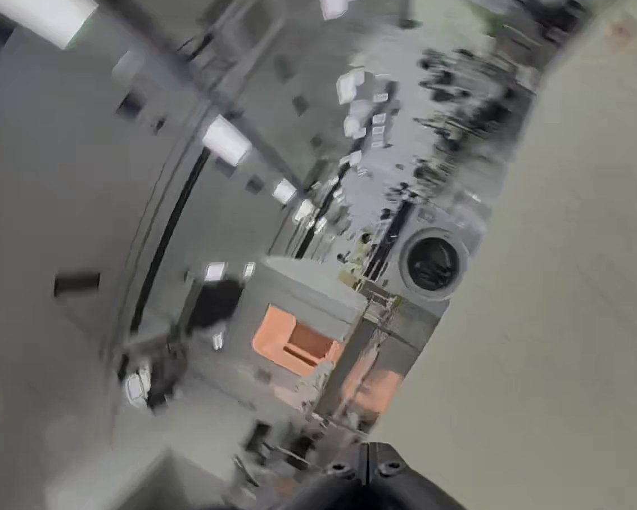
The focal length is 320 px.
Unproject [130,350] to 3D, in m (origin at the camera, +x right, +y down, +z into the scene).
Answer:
(-3.026, 1.369, 4.370)

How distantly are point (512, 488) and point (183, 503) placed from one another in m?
6.61

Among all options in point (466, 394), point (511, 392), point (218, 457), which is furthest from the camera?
point (218, 457)

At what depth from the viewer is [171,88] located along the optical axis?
5003mm

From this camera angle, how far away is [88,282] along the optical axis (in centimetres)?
516.5

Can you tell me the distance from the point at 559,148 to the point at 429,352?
65.2 cm

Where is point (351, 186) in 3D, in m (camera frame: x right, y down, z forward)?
(0.918, -2.005, 9.105)

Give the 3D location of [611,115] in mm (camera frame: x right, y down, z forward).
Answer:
(523, -296, 389)

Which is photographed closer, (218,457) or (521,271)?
(521,271)

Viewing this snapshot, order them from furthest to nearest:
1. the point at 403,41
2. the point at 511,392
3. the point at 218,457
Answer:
the point at 403,41 → the point at 218,457 → the point at 511,392

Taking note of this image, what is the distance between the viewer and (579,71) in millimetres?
597

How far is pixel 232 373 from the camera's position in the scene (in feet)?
21.11

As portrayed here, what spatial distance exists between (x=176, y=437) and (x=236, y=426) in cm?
138.9

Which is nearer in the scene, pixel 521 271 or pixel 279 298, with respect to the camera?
pixel 521 271

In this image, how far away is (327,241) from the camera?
30.820 feet

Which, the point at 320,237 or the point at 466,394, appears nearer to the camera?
the point at 466,394

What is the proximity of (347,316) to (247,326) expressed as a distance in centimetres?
237.1

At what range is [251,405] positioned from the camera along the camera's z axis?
6319 mm

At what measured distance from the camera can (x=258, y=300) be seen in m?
7.22

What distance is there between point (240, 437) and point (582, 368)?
661.4cm

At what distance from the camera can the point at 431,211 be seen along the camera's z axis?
77.29 inches

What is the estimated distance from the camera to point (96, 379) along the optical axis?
239.98 inches

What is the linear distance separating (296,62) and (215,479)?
10047mm
